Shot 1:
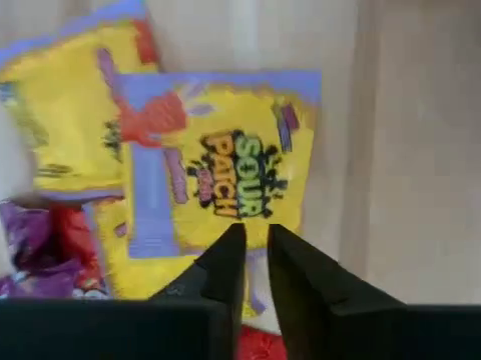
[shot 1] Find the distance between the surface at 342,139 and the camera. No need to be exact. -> 0.15 m
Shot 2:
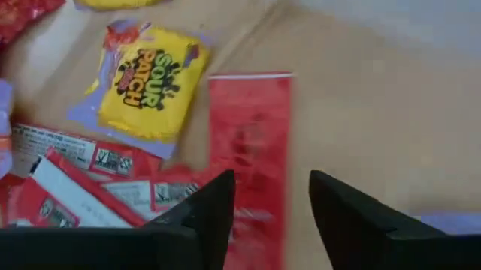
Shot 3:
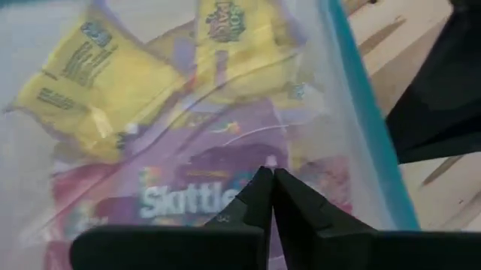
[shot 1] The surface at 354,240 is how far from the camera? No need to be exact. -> 0.16 m
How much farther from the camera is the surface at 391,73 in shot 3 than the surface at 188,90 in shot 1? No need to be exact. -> 0.04 m
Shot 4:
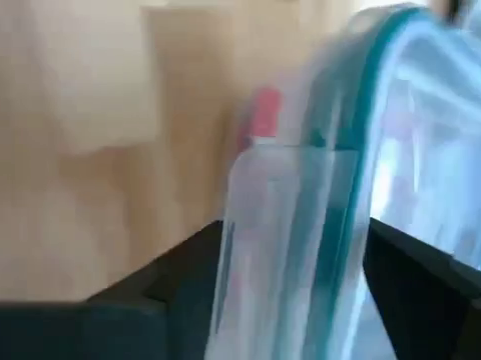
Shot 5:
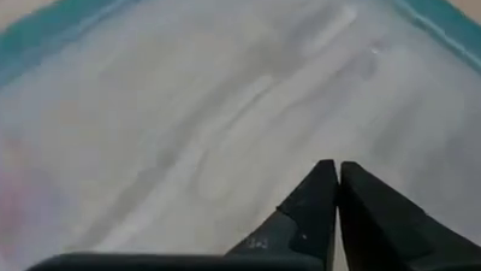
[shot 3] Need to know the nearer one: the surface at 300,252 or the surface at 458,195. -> The surface at 300,252
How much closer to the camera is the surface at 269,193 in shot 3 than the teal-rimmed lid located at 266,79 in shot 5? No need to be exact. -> 0.08 m
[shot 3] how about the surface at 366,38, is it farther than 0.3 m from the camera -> Nope
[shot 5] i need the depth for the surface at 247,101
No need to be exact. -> 0.16 m
